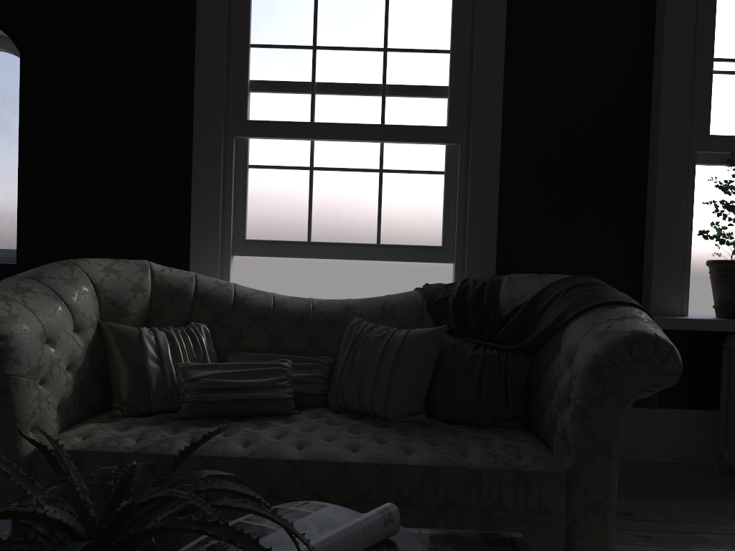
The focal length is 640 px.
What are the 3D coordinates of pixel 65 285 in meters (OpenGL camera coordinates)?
(-1.35, 0.01, -2.84)

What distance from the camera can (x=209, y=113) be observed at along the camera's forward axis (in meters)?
3.81

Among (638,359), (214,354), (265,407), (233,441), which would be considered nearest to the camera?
(638,359)

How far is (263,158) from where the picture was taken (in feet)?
12.9

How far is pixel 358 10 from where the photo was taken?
383 centimetres

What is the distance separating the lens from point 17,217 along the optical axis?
13.1 feet

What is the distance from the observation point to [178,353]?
9.71 ft

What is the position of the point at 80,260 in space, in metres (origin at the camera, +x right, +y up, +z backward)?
(-1.38, 0.13, -3.06)

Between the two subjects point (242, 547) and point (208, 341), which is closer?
point (242, 547)

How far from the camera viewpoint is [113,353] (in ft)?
9.47

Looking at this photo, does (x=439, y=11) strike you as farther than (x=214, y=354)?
Yes

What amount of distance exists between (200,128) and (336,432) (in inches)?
84.5

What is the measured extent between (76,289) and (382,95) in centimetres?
207

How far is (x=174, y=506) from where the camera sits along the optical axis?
235 centimetres

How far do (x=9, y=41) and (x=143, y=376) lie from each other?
285cm

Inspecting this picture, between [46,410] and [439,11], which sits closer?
[46,410]

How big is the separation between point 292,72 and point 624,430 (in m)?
3.00

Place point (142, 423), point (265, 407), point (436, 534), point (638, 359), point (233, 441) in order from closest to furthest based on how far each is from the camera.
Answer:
point (436, 534), point (638, 359), point (233, 441), point (142, 423), point (265, 407)

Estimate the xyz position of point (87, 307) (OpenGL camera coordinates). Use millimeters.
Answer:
(-1274, -88, -2899)

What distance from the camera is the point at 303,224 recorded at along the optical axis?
3.93m

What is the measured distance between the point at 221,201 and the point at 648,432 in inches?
117

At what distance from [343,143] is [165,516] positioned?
335 cm

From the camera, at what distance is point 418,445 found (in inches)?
97.7
